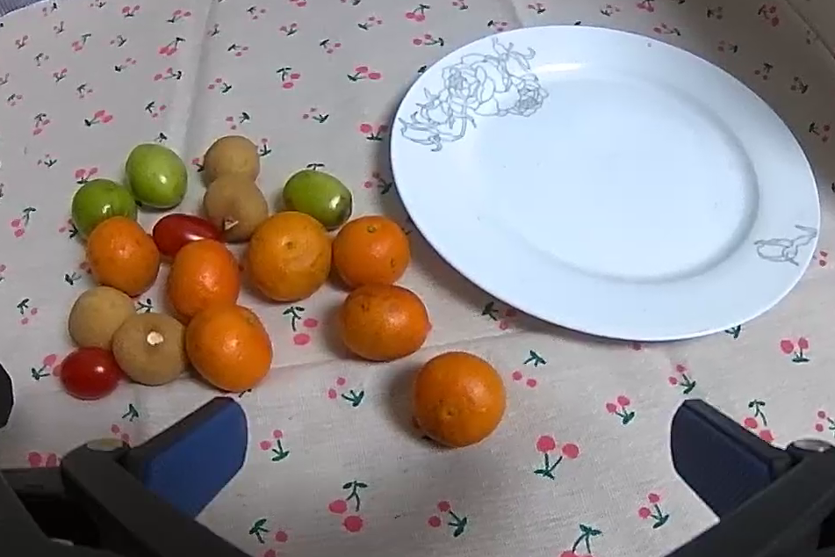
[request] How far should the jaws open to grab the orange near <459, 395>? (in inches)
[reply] Around 1.2 in.
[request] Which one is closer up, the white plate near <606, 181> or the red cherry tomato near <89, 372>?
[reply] The red cherry tomato.
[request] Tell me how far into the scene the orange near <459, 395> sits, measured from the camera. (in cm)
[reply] Around 20.5 cm.
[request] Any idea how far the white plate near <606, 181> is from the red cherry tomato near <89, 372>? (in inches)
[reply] Around 9.3 in.
